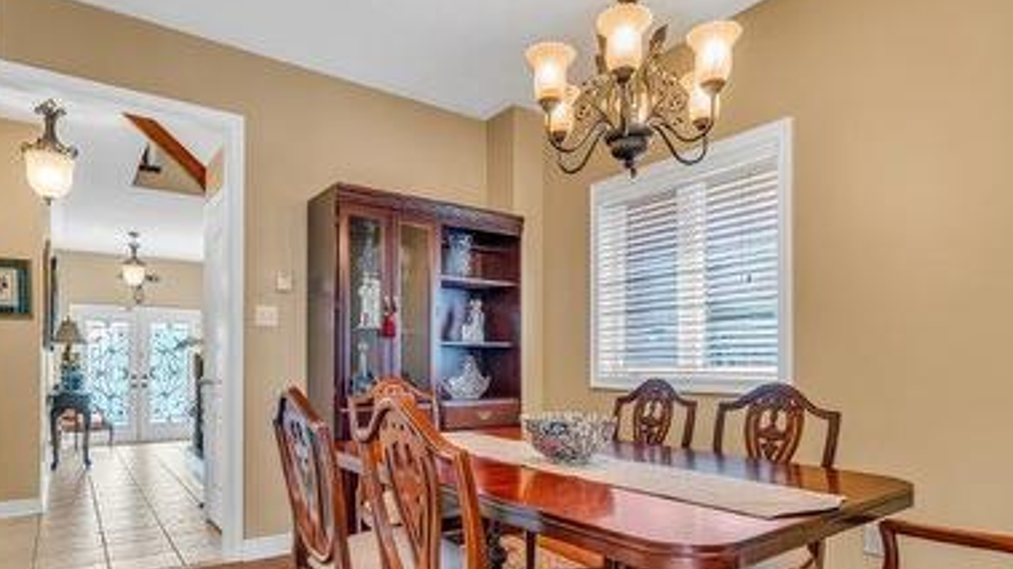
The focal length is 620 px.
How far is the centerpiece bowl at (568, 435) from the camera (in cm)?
195.2
